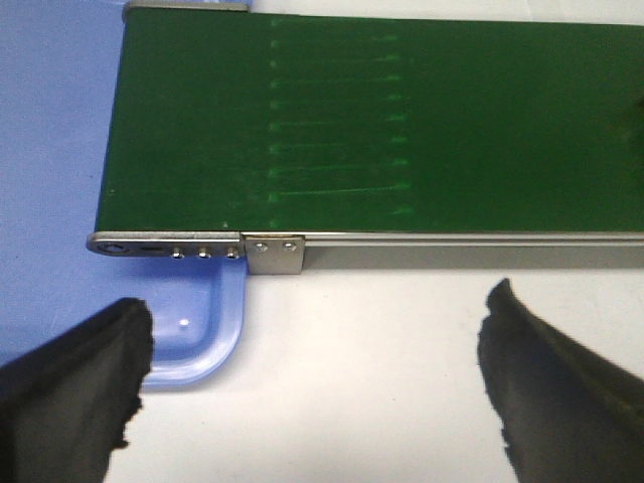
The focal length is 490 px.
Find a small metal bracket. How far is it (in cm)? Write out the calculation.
Pixel: (274, 255)
Endpoints: (247, 255), (303, 255)
Apparent size = 303 - 247 = 56 px
True size: about 3.3 cm
Distance = focal length * true size / apparent size = 490 * 3.3 / 56 = 28.9 cm
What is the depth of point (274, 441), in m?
0.296
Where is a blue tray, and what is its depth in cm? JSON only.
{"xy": [50, 171], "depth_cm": 33.9}
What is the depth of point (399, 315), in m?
0.329
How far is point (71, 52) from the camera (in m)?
0.373
